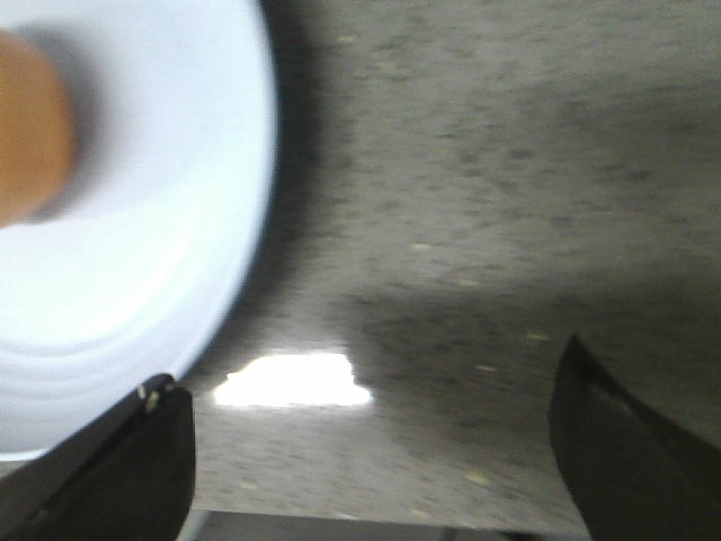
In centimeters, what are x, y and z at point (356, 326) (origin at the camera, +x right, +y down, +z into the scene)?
(0.0, 2.3, 18.7)

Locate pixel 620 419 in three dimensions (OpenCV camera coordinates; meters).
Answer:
(0.042, 0.026, 0.088)

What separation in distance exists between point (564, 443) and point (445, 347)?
0.233 feet

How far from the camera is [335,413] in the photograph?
0.615ft

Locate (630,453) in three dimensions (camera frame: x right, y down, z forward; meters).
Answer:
(0.042, 0.030, 0.085)

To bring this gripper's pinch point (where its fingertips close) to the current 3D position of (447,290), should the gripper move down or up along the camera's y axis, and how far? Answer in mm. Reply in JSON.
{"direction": "up", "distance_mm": 21}

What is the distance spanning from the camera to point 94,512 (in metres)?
0.079

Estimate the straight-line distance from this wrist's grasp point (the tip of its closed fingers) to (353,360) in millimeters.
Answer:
70

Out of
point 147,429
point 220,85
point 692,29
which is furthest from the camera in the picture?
point 220,85

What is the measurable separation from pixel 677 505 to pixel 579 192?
0.373ft

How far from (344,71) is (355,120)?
1.8cm

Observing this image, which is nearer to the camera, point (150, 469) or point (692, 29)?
point (150, 469)

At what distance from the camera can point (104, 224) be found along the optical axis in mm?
211

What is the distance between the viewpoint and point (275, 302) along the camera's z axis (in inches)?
7.69

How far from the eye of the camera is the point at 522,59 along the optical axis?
17.7 cm

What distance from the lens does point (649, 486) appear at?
80 mm

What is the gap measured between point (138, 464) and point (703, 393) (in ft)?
0.493

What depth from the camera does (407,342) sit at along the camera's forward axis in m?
0.182

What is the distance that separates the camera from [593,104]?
0.171 metres

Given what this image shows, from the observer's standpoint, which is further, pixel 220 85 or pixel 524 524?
pixel 220 85

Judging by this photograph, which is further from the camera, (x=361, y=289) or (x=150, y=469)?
(x=361, y=289)

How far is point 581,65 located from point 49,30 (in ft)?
0.661

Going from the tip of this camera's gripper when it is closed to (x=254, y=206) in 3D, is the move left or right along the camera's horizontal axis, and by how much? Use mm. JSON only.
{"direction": "left", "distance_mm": 34}

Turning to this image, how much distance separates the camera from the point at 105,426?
90 mm

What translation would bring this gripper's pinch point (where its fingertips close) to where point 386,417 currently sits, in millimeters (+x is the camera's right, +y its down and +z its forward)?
(7, 21, 66)

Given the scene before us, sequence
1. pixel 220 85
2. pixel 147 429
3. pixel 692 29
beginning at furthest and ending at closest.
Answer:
pixel 220 85, pixel 692 29, pixel 147 429

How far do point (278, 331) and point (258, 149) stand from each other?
6.4 centimetres
